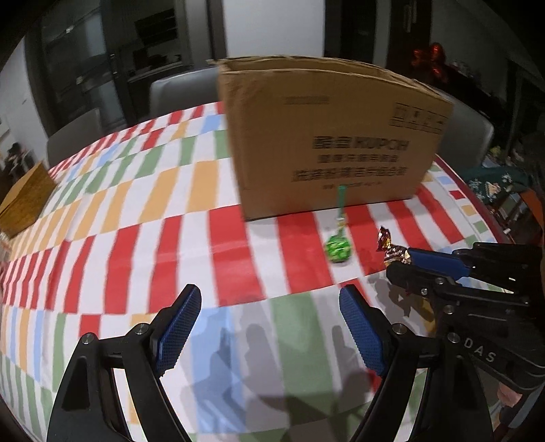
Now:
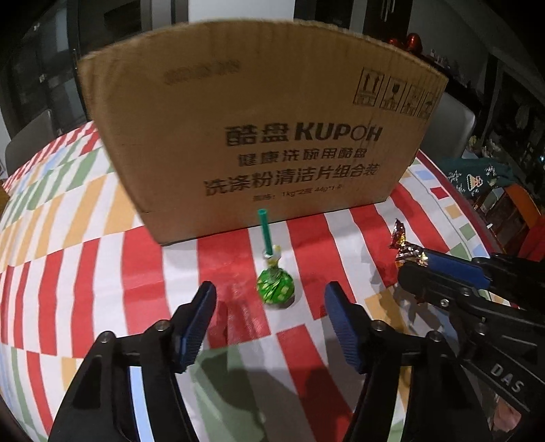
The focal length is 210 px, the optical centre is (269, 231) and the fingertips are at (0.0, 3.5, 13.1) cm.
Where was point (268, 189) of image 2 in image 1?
[333, 181]
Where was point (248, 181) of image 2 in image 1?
[321, 173]
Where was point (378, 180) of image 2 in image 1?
[406, 179]
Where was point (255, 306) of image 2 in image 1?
[322, 264]
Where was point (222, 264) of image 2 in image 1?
[296, 234]
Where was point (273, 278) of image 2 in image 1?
[340, 239]
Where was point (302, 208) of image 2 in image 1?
[353, 197]
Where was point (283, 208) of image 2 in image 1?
[341, 196]
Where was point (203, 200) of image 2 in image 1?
[291, 184]
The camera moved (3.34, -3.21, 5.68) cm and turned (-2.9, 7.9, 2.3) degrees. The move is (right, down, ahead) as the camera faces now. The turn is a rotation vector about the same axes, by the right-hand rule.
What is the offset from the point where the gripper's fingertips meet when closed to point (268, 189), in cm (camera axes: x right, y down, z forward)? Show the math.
In image 1: (333, 181)
Lens distortion: too large to triangulate
Depth by eye ≈ 13.9 cm
Right of the camera = (x - centre x) * depth / focal length = (268 - 269) * 13.9 / 210 = -0.1 cm
Down from the camera = (y - centre y) * depth / focal length = (189 - 231) * 13.9 / 210 = -2.8 cm
Offset = (right, down, depth) - fingertips = (-0.1, -2.8, 13.9) - (0.0, 3.5, 13.1) = (-0.1, -6.3, 0.8) cm
Would closing now pinch that exact spot? no
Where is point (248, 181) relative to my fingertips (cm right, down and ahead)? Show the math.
In image 1: (321, 173)
Lens distortion: too large to triangulate
Depth by eye ≈ 12.7 cm
Right of the camera = (x - centre x) * depth / focal length = (248 - 269) * 12.7 / 210 = -1.3 cm
Down from the camera = (y - centre y) * depth / focal length = (181 - 231) * 12.7 / 210 = -3.0 cm
Offset = (right, down, depth) - fingertips = (-1.3, -3.0, 12.7) - (0.0, 3.5, 13.1) = (-1.3, -6.5, -0.4) cm
Would closing now pinch that exact spot? no
